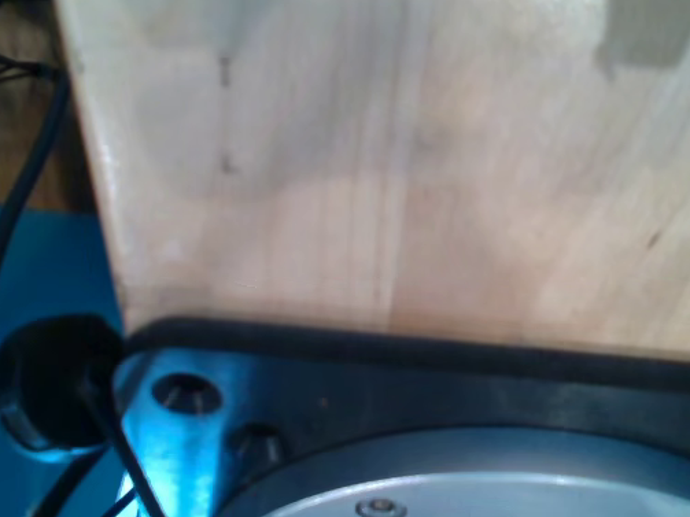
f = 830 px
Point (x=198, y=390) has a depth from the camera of 14.5 cm.
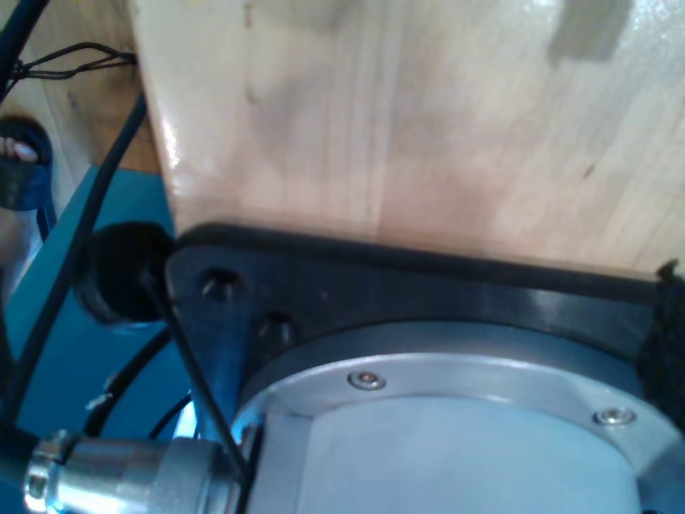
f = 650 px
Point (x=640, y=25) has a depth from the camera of 9.8 cm.
